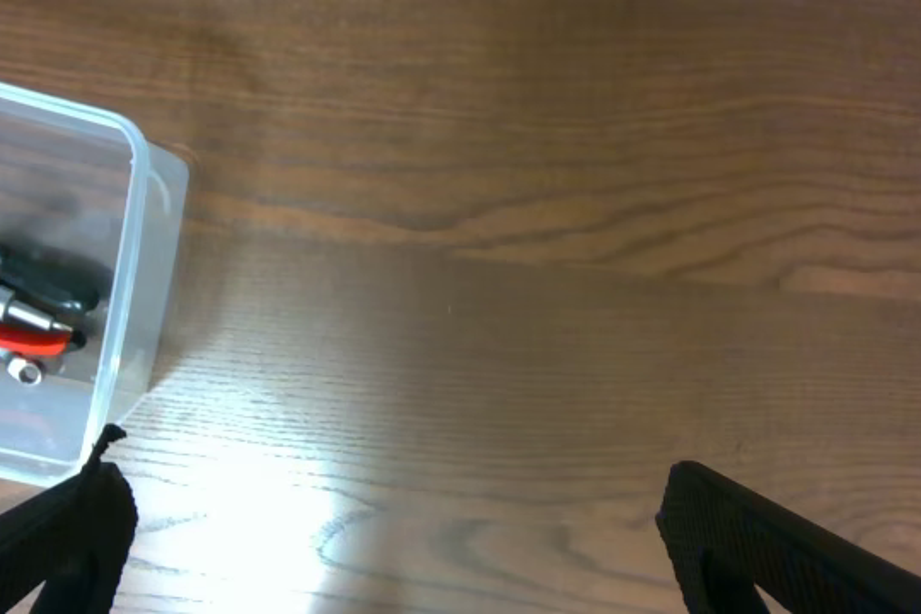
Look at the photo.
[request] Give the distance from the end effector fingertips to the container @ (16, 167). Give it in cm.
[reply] 36.4 cm
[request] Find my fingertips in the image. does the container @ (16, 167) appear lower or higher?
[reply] higher
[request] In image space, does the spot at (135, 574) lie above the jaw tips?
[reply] no
